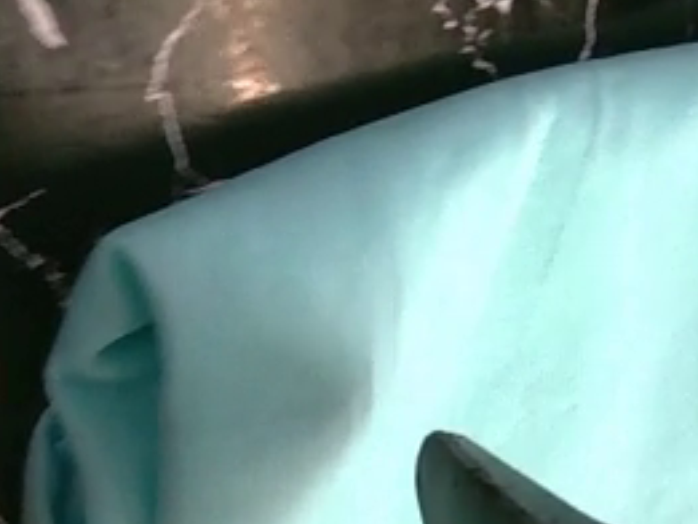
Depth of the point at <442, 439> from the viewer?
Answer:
151 mm from the camera.
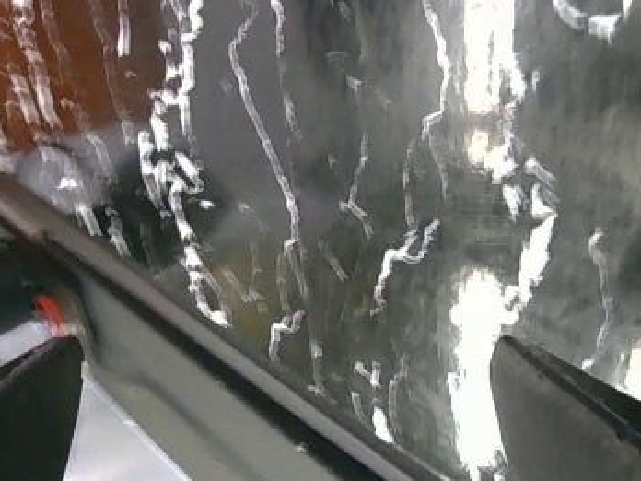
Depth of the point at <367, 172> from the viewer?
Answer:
203 mm from the camera.
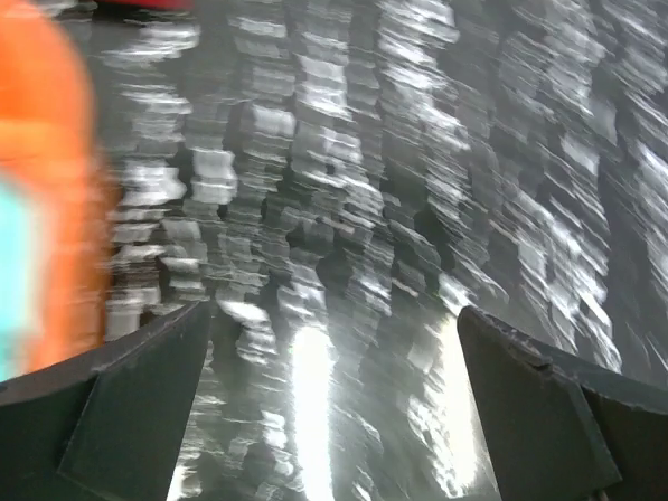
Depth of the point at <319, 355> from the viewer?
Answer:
402 mm from the camera.
